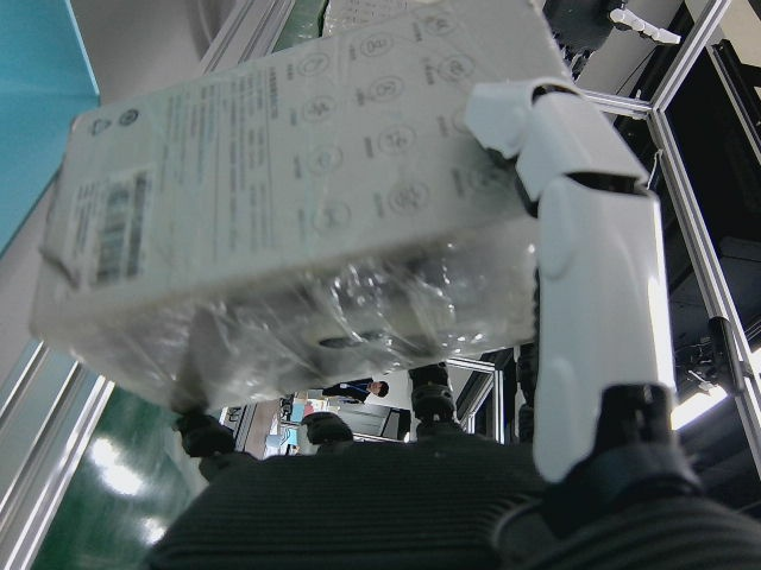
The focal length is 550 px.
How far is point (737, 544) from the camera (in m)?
0.067
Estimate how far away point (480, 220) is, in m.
0.127
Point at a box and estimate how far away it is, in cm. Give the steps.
Pixel: (287, 222)
Edge pixels: (42, 268), (507, 167)
Size in pixels = √((507 - 42)² + (268 - 167)²) = 476 px
True size ≈ 12.5 cm
Distance = focal length × true size / size in pixels = 550 × 12.5 / 476 = 14.4 cm
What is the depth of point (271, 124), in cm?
15.6
